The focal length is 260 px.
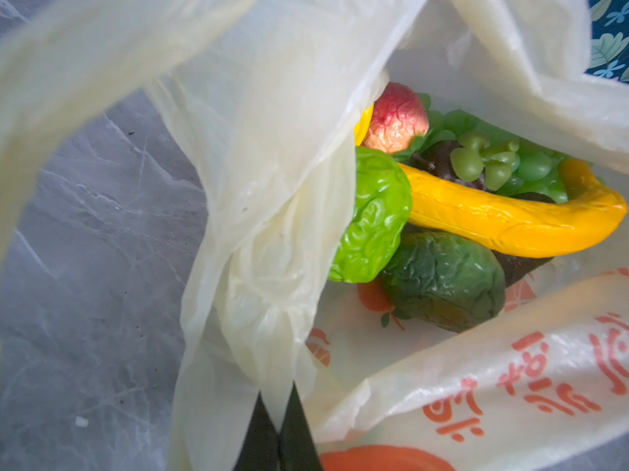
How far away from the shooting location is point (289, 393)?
0.241ft

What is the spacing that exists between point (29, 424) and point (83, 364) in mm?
28

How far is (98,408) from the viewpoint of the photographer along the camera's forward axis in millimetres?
110

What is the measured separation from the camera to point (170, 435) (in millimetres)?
117

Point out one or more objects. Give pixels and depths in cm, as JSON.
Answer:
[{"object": "dark avocado", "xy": [445, 281], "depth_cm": 14.8}, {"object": "reddish fruit", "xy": [396, 118], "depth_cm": 16.7}]

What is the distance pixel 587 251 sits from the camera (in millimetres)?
194

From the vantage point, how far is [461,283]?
0.148 meters

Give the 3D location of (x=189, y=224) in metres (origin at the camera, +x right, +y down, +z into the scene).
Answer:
(-0.077, -0.006, 0.152)

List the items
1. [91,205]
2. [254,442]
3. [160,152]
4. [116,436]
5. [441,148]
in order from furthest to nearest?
[441,148]
[160,152]
[91,205]
[116,436]
[254,442]

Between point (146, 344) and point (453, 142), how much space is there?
0.730 ft

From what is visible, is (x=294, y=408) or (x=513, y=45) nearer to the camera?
(x=294, y=408)

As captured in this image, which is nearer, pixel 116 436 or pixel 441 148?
pixel 116 436

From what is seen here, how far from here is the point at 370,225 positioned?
0.118 meters

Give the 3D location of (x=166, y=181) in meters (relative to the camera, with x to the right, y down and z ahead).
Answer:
(-0.093, -0.032, 0.154)

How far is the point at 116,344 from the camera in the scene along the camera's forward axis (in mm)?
120

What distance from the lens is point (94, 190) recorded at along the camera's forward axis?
0.135 meters

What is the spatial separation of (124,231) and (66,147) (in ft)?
0.191

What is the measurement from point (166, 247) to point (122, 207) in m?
0.033
